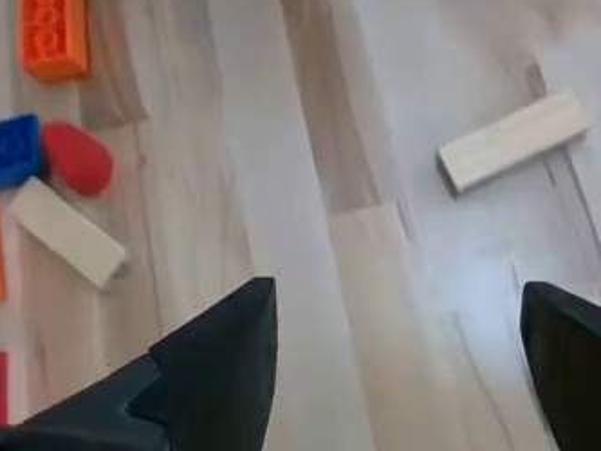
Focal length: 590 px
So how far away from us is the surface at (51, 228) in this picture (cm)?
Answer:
Roughly 33 centimeters.
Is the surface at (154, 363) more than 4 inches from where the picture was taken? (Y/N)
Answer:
N.
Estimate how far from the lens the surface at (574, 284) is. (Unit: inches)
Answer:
Roughly 11 inches.
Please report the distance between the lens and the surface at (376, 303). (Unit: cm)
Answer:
Roughly 30 centimeters.
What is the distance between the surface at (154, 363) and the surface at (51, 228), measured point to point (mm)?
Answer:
Roughly 278 millimeters.
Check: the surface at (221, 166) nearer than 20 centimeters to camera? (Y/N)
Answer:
N.
